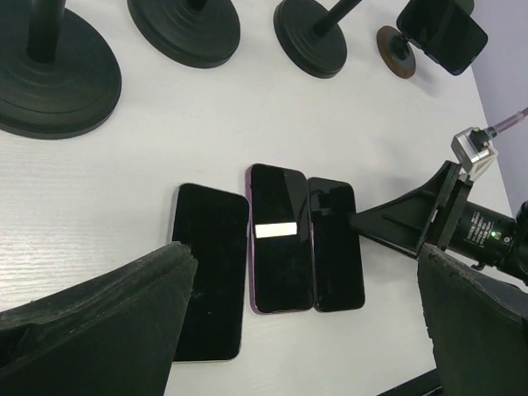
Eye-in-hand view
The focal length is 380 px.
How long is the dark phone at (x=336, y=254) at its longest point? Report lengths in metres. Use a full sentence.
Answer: End to end, the dark phone at (x=336, y=254) spans about 0.145 m.
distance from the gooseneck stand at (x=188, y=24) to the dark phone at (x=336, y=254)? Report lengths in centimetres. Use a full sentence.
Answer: A string stretched from the gooseneck stand at (x=188, y=24) to the dark phone at (x=336, y=254) would measure 27.8 cm.
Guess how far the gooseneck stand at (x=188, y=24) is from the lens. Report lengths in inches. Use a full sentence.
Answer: Looking through the camera, the gooseneck stand at (x=188, y=24) is about 14.3 in away.
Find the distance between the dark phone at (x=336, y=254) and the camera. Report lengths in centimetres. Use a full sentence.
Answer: From the viewpoint of this photo, the dark phone at (x=336, y=254) is 41.8 cm away.
